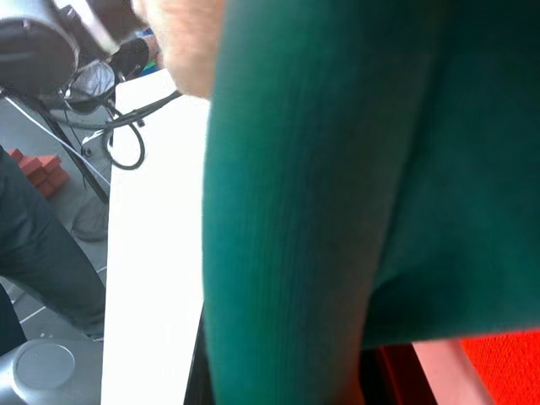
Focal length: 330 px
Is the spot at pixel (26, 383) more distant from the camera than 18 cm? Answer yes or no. yes
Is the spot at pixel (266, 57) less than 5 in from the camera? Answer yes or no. yes
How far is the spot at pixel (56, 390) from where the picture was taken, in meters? 0.329 m
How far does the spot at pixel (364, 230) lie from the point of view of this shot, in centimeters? 5.4 cm
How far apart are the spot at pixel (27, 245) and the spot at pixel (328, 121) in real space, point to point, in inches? 30.9 in
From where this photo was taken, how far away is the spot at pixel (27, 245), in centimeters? 66.0 cm
